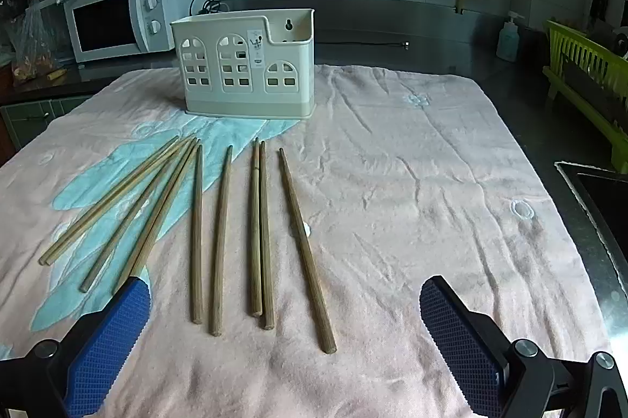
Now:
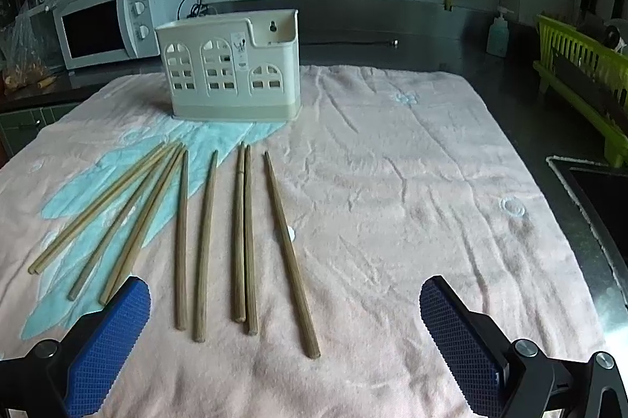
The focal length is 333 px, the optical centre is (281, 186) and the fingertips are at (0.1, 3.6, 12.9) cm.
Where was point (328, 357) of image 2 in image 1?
[343, 352]
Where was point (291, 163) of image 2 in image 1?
[306, 161]
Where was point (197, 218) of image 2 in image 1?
[212, 212]
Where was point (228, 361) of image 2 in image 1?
[244, 355]
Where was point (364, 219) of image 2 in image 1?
[378, 218]
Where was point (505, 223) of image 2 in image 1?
[515, 225]
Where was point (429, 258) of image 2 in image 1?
[441, 257]
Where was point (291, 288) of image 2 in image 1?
[307, 283]
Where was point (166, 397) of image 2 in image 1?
[181, 391]
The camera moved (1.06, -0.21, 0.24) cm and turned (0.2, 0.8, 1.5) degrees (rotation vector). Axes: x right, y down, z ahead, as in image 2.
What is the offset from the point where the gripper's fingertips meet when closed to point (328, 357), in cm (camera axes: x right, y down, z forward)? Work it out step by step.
In image 1: (343, 352)
Lens distortion: too large to triangulate
Depth by eye: about 18.8 cm
Right of the camera: about 2.9 cm
Down from the camera: about 10.7 cm
From the fingertips = (right, down, depth) - fingertips = (2.9, 10.7, 18.8) - (0.1, 3.6, 12.9) = (2.8, 7.1, 5.9) cm
Is that point where the fingertips would close? no
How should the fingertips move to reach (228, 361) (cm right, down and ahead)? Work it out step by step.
In image 1: (244, 355)
Lens distortion: too large to triangulate
Depth by eye: about 19.0 cm
Right of the camera: about -3.4 cm
Down from the camera: about 11.2 cm
From the fingertips = (right, down, depth) - fingertips = (-3.4, 11.2, 19.0) - (0.1, 3.6, 12.9) = (-3.5, 7.6, 6.1) cm
Is that point where the fingertips would close? no
